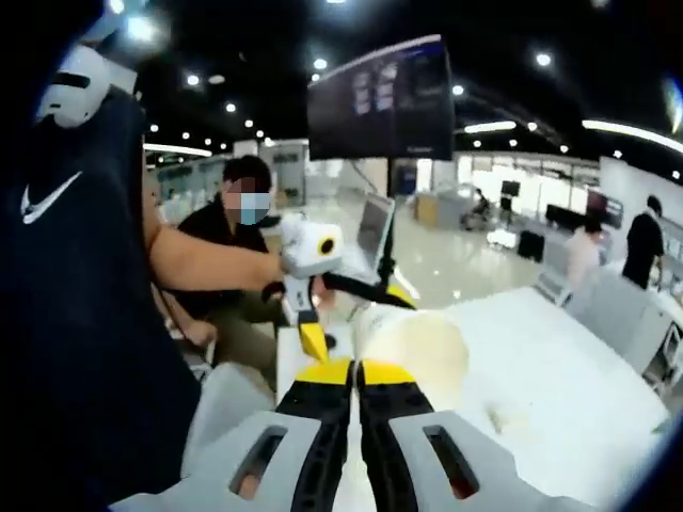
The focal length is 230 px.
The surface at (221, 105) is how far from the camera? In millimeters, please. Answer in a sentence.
Relative to the camera, the surface at (221, 105) sits at a depth of 2929 mm.

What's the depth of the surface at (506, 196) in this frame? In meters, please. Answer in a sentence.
From the lens, the surface at (506, 196) is about 3.713 m away.

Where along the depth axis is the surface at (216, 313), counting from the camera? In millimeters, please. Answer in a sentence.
The z-distance from the camera to the surface at (216, 313) is 802 mm.

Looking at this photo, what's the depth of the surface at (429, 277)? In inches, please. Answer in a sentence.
Looking through the camera, the surface at (429, 277) is about 122.3 in away.

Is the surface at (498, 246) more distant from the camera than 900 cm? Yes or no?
no

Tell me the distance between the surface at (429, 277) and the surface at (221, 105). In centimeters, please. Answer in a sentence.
A string stretched from the surface at (429, 277) to the surface at (221, 105) would measure 472.2 cm.

